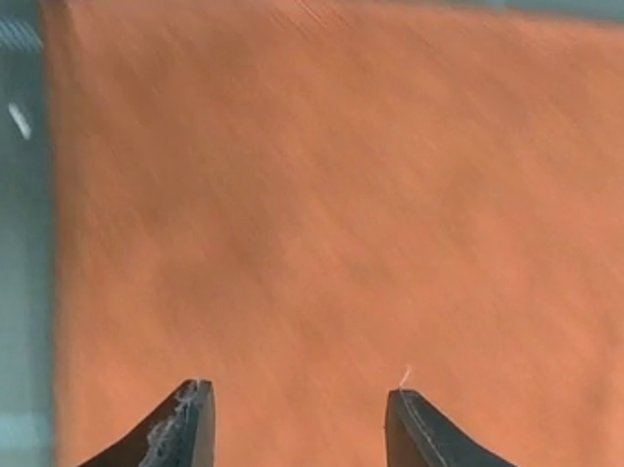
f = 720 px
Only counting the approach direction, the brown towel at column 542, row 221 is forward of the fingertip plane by nine centimetres.
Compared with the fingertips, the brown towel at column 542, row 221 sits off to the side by eight centimetres right.
